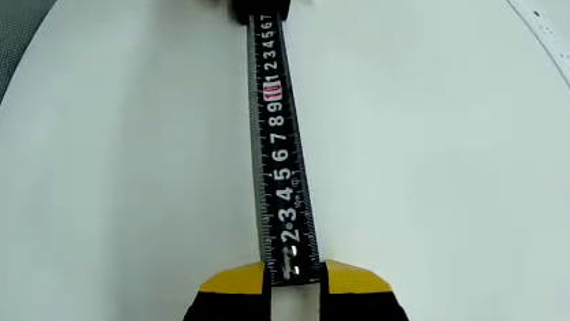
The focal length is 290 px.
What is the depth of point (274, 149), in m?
0.142
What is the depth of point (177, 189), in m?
0.145
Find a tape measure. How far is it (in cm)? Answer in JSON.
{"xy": [288, 238], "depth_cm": 12.0}
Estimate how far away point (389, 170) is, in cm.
15.1
